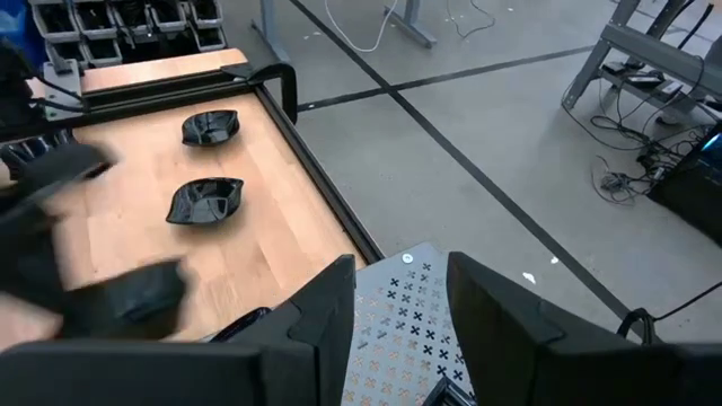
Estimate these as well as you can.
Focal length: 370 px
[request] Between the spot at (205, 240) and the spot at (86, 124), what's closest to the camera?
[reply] spot at (205, 240)
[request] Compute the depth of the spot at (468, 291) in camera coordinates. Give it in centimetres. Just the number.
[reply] 8.8
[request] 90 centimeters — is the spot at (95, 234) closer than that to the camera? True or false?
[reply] true
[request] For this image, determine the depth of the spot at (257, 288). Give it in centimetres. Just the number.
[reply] 44.1
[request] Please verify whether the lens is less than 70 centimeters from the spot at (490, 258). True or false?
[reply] false
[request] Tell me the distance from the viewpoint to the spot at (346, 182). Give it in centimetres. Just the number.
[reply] 176.5
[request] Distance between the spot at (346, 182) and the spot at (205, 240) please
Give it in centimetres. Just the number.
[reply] 130.3
